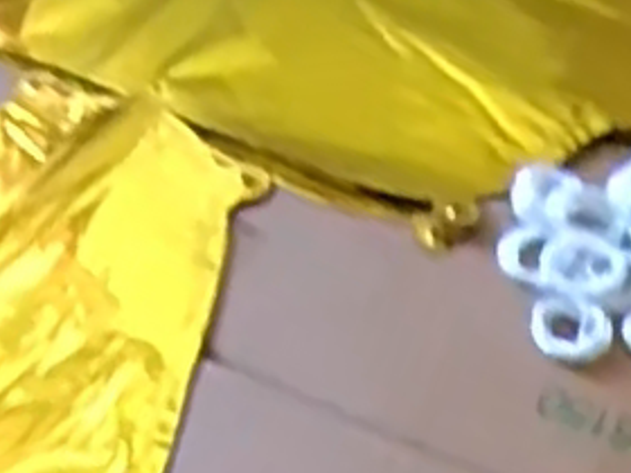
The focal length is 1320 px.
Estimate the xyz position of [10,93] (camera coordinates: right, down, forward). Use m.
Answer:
(-0.119, -0.056, 0.548)

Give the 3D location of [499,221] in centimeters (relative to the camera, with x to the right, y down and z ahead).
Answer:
(6.6, -0.5, 47.5)

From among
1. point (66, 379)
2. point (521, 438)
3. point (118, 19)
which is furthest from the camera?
point (118, 19)

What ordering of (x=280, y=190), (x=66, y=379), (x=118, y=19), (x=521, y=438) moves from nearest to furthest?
(x=521, y=438)
(x=66, y=379)
(x=280, y=190)
(x=118, y=19)

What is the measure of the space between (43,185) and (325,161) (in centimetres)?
10.6

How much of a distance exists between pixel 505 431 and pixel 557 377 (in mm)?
27

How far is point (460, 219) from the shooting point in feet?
1.572

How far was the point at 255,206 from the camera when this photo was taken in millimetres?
497

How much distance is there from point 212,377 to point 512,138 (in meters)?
0.150

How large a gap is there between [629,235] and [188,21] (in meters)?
0.226

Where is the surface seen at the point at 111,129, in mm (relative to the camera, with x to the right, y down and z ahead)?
(-78, -41, 531)

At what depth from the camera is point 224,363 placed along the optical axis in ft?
1.470

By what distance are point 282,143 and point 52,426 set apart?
143 millimetres

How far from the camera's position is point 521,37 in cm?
54.6

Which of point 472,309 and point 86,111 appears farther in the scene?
point 86,111

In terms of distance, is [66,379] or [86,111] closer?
[66,379]

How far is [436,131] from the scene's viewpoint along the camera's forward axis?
1.688ft

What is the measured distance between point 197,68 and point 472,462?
0.226m

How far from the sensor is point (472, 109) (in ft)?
1.702

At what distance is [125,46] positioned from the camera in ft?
1.886

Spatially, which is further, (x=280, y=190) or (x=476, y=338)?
(x=280, y=190)

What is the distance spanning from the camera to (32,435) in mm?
442

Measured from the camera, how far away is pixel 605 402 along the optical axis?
42.1cm
